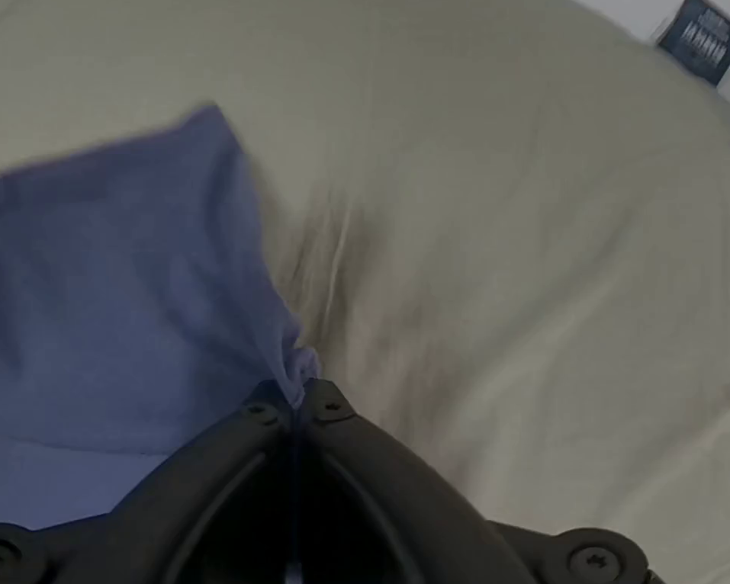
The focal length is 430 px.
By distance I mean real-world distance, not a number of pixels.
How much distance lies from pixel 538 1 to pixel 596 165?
1.088 ft

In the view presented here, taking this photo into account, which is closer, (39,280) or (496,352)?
(39,280)

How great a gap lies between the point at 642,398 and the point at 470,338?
0.450 feet

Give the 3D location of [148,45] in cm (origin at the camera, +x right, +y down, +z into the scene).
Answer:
(-16.2, -18.2, 26.0)

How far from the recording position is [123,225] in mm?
192

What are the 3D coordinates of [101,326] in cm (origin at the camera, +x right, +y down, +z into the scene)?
(-11.7, 2.0, 17.2)

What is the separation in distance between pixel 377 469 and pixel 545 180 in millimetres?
287

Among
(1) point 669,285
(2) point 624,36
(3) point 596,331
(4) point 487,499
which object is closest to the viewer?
(4) point 487,499

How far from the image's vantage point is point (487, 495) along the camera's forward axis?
0.21 metres

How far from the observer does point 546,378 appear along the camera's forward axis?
239 millimetres

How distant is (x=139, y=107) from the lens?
0.774 ft

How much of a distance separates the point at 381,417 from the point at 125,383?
4.67 inches

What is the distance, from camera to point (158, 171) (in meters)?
0.21

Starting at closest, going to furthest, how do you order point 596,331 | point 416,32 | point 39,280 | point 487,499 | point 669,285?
point 39,280
point 487,499
point 596,331
point 669,285
point 416,32

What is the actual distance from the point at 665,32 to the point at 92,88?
0.93 metres

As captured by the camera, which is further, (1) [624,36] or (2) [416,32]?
(1) [624,36]

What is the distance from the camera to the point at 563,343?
25.1 cm

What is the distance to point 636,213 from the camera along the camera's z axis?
0.32 meters

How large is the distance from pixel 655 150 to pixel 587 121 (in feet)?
0.31

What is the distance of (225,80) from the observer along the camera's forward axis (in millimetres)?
264

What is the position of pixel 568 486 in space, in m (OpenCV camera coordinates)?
(0.116, 0.113, 0.218)

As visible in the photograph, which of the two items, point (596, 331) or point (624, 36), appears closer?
point (596, 331)

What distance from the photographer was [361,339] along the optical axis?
220 mm
